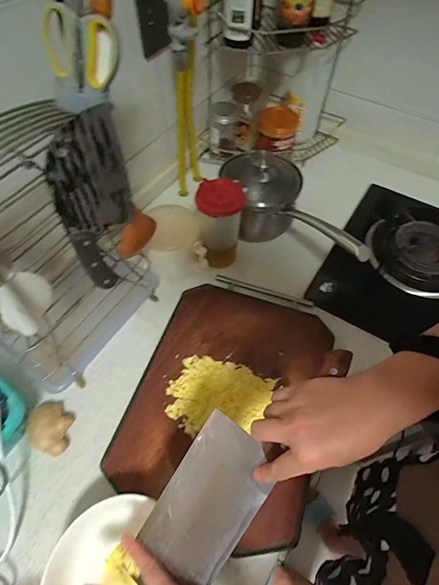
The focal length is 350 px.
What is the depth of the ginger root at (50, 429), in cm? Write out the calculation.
Edges: (52, 400), (52, 457)
Actual size ≈ 8.7 cm
Size in pixels = 457 - 400 = 57 px
Distance from the camera = focal length × actual size / size in pixels = 350 × 8.7 / 57 = 53.4 cm
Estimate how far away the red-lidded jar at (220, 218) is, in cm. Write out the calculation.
Edges: (228, 179), (211, 267)
Actual size ≈ 17.2 cm
Size in pixels = √((228 - 211)² + (267 - 179)²) = 90 px
Distance from the camera = focal length × actual size / size in pixels = 350 × 17.2 / 90 = 66.9 cm
